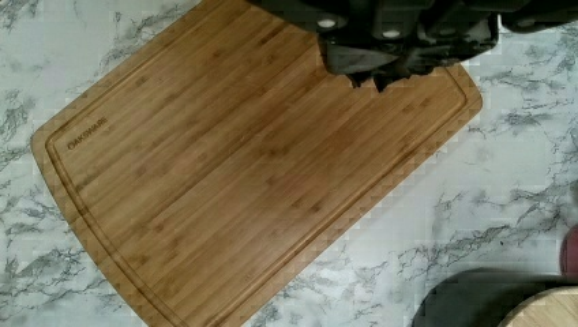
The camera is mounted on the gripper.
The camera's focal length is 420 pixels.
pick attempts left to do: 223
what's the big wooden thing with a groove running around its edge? it's a cutting board.
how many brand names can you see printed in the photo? just one
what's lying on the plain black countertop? the countertop isn't plain black, it's white with grey marble-like veins, and there's a big wooden board on it.
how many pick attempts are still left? 223 pick attempts
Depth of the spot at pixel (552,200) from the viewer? about 0.44 m
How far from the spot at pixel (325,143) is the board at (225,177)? about 0.11 m
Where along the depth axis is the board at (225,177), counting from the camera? about 0.43 m
